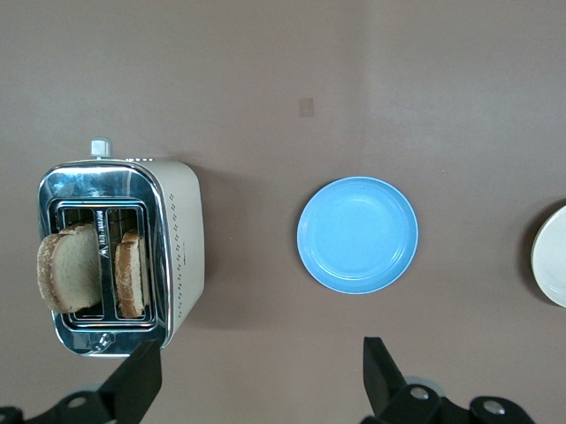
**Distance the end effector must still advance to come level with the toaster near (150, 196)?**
23.9 centimeters

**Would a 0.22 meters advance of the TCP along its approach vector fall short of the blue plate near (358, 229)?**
Yes

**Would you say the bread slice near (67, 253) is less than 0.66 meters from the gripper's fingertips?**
Yes

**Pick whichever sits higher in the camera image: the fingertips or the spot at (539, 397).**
The fingertips

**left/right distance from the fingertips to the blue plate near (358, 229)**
13.2 centimeters right

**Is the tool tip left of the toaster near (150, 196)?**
No

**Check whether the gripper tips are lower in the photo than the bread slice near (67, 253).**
Yes

